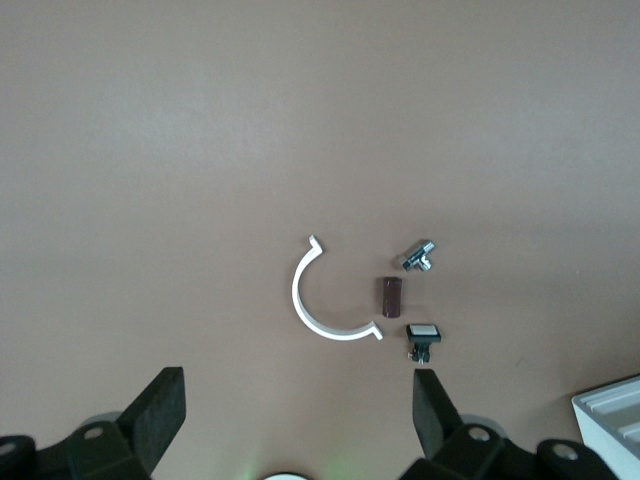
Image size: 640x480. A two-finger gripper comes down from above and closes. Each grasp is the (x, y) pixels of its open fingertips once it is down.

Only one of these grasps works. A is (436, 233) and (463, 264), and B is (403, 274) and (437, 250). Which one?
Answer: B

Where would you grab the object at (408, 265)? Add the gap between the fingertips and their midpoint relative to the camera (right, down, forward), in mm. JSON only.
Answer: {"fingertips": [[408, 244], [430, 271]], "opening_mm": 57, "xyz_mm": [154, 22, 617]}

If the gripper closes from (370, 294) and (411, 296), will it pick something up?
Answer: Yes

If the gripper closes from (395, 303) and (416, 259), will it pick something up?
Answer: No

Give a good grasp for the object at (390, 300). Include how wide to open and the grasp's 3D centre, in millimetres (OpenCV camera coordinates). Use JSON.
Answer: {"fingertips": [[376, 295], [405, 296]], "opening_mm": 47, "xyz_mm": [110, 83, 628]}

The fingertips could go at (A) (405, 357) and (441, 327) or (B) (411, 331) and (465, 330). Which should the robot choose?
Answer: A

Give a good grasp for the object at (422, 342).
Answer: [[394, 338], [448, 335]]

